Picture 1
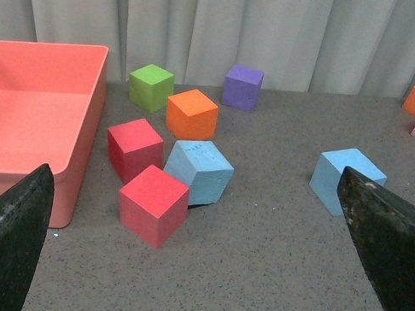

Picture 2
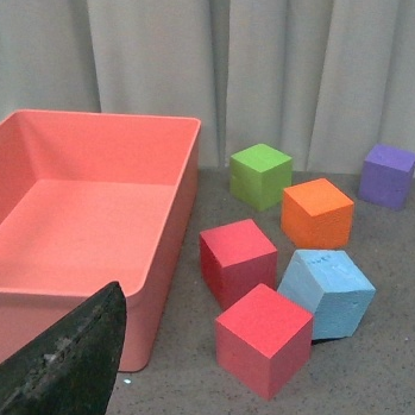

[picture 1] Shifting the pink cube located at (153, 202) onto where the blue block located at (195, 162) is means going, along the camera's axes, 4.9 cm right, 3.9 cm up and 4.0 cm forward.
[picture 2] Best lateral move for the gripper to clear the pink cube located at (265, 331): right.
